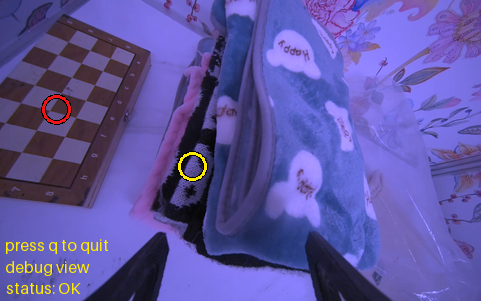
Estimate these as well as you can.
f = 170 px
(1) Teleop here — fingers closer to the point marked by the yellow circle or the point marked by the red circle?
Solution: The point marked by the yellow circle.
